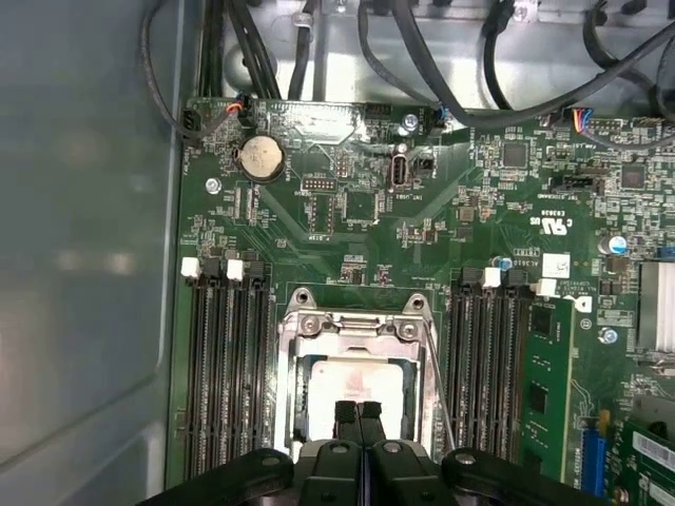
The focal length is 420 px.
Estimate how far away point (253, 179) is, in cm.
20.2
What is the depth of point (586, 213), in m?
0.20
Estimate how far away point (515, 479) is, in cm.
9.8
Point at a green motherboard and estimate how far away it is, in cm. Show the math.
Position in the image: (525, 229)
Edges: (176, 292), (639, 296)
Apparent size = sqrt((639 - 176)**2 + (296 - 292)**2) = 463 px
Physical size ~ 22.4 cm
Depth = focal length * physical size / apparent size = 420 * 22.4 / 463 = 20.3 cm
